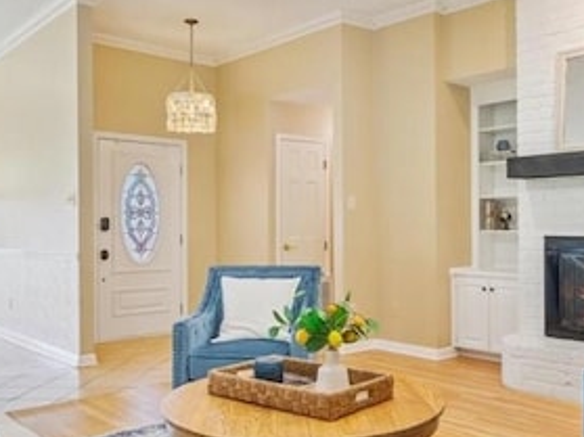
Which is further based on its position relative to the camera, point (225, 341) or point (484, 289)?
point (484, 289)

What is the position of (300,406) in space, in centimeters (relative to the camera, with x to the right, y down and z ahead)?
(3, 66, 232)

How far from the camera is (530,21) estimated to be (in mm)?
4734

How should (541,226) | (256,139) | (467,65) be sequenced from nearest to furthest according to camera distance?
(541,226), (467,65), (256,139)

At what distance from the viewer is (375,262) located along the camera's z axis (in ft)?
19.8

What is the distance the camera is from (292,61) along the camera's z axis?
644cm

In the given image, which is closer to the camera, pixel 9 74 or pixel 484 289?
pixel 484 289

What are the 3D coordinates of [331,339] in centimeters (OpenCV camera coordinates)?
(15, 45, 245)

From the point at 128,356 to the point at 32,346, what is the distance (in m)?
1.09

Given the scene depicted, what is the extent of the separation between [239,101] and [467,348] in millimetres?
3469

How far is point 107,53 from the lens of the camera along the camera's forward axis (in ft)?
21.7

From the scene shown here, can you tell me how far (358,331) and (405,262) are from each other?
3.41m

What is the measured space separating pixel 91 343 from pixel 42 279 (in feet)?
3.23

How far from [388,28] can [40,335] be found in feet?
13.8

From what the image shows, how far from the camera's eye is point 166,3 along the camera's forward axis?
18.5 feet

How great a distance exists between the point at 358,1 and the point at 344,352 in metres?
3.00

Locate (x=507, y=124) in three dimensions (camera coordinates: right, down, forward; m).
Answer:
(1.89, -0.82, 5.71)

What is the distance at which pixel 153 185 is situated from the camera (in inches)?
277

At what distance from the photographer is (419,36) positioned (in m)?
5.70

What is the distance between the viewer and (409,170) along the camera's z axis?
5791 mm

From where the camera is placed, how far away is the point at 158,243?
705 cm

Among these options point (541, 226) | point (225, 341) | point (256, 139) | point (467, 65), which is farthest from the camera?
point (256, 139)

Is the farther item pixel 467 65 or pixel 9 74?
pixel 9 74
